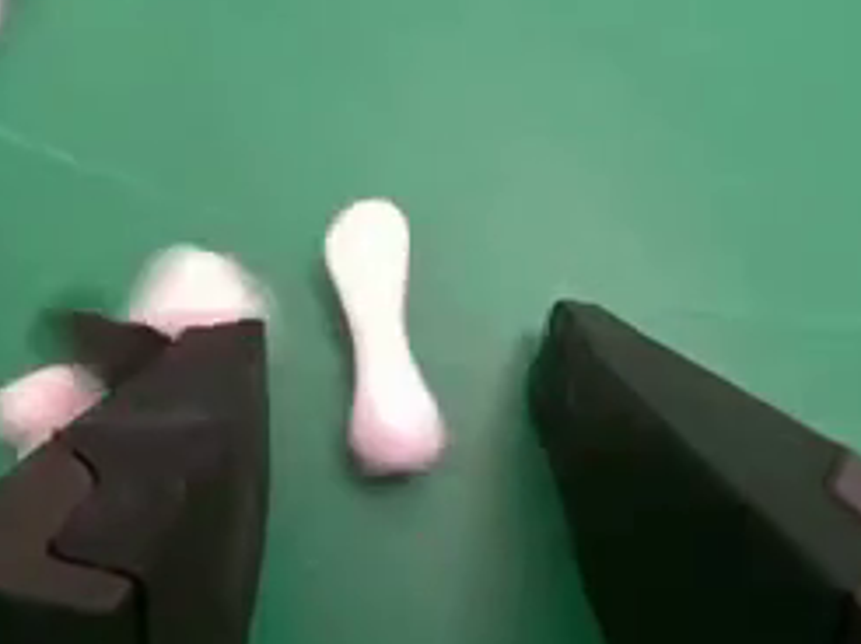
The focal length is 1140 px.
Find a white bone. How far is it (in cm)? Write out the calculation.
Position in the image: (376, 337)
Opposite edges: (365, 199), (402, 473)
Size in the image = sqrt((402 - 365)**2 + (473 - 199)**2) = 276 px
True size ~ 2.6 cm
Depth = focal length * true size / size in the image = 1140 * 2.6 / 276 = 10.7 cm
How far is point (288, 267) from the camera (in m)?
0.113
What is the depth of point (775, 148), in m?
0.116
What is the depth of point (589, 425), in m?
0.091
